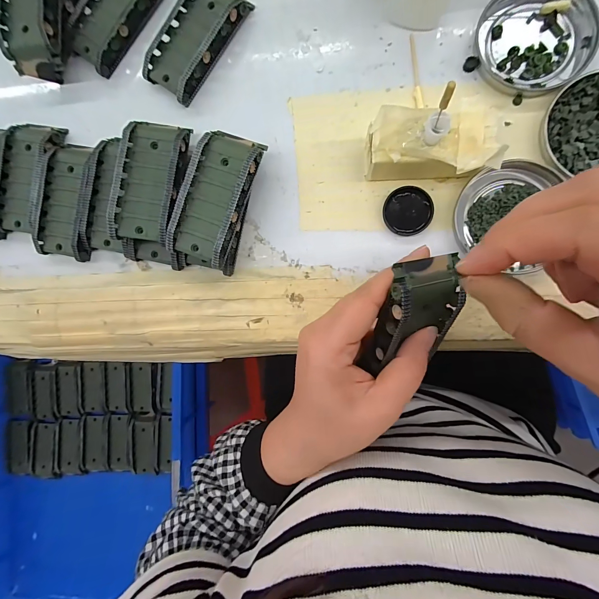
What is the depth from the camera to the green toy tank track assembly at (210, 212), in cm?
23.6
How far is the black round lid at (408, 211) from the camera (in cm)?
23.3
